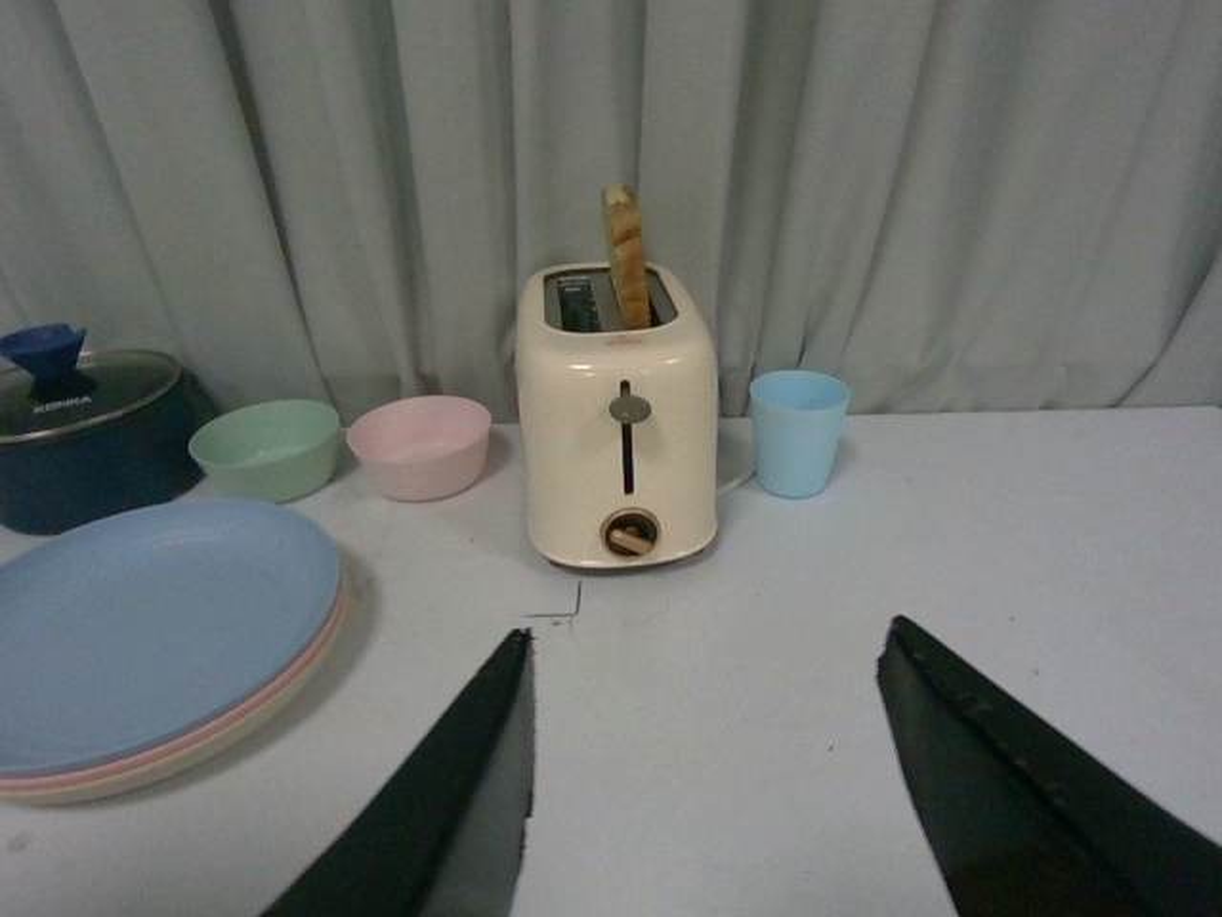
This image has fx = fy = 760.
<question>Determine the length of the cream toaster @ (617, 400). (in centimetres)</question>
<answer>19.2 centimetres</answer>
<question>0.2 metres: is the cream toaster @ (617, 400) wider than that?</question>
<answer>no</answer>
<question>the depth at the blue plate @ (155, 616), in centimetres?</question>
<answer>48.9 centimetres</answer>
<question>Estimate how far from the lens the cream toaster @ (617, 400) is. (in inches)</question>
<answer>17.2 inches</answer>
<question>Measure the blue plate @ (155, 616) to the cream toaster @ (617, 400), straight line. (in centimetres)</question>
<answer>33.2 centimetres</answer>
